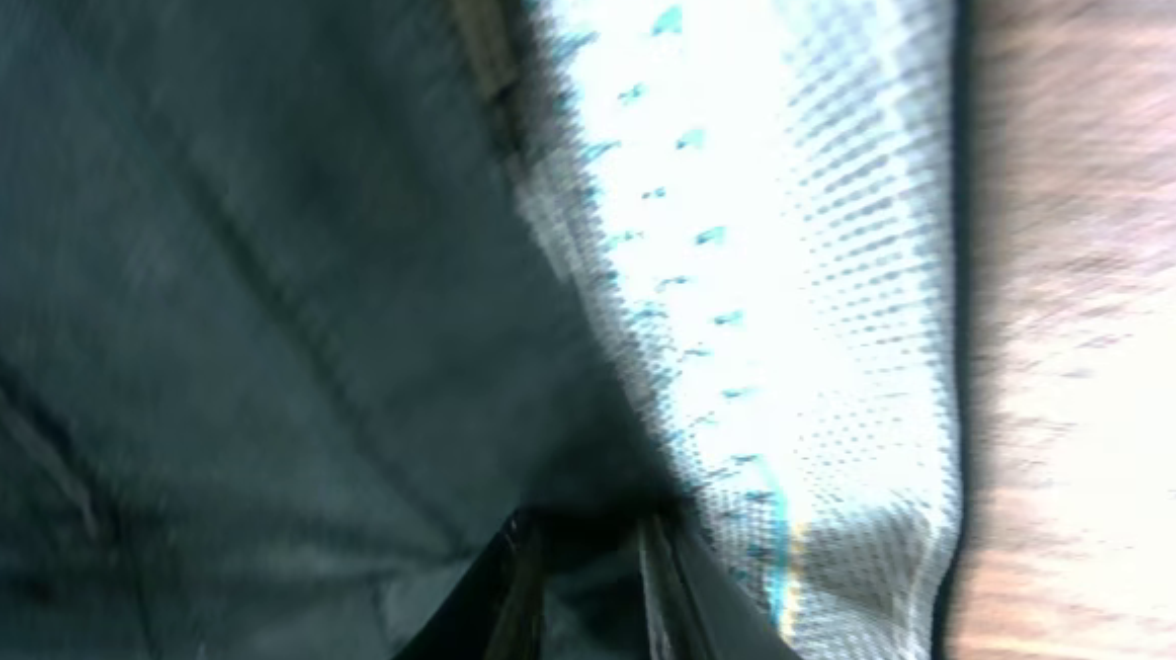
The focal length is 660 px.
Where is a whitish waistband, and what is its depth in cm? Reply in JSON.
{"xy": [782, 239], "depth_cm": 8.4}
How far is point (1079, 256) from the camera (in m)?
0.079
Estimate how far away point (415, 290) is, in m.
0.097
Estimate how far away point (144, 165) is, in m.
0.095
